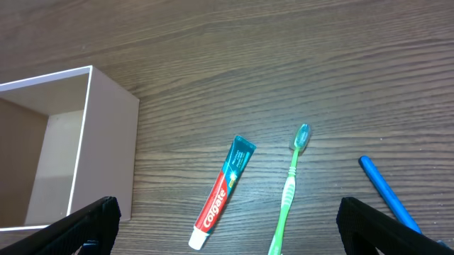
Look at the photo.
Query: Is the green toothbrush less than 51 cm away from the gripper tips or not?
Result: yes
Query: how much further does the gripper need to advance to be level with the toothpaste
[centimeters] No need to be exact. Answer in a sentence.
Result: The remaining forward travel before the fingers are even with the toothpaste is 19 cm.
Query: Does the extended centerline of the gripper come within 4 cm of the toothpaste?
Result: no
